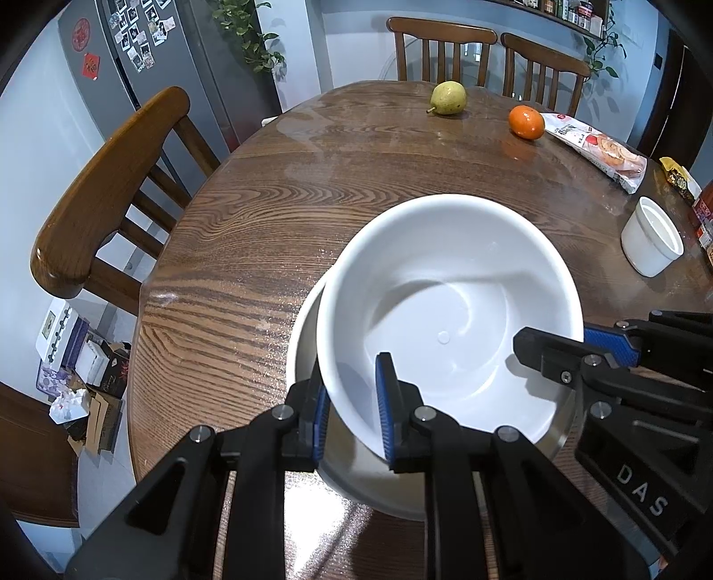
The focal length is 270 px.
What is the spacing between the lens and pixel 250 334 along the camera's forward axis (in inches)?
7.81

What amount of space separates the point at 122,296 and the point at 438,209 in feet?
1.033

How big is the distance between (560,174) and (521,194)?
111 millimetres

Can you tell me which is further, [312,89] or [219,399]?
[312,89]

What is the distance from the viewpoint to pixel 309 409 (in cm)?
8.1

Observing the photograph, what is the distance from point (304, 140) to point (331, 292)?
0.322m

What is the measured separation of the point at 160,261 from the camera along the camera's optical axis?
0.251m

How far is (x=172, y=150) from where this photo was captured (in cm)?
91.3

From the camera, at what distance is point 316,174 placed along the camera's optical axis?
29.0 centimetres

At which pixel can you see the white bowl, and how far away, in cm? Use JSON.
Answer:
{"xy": [450, 304], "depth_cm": 14.3}

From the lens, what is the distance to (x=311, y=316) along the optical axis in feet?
0.405

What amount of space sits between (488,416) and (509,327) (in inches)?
1.97

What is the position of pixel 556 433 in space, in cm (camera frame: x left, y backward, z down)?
(-8.4, -8.1, 6.0)

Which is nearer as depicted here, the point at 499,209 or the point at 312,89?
the point at 499,209

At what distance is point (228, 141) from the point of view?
905mm

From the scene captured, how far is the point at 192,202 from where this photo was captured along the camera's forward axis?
11.72 inches

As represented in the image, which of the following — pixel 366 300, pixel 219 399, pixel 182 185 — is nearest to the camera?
pixel 366 300

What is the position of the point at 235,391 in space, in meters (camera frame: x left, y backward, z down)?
(0.090, -0.176, 0.073)
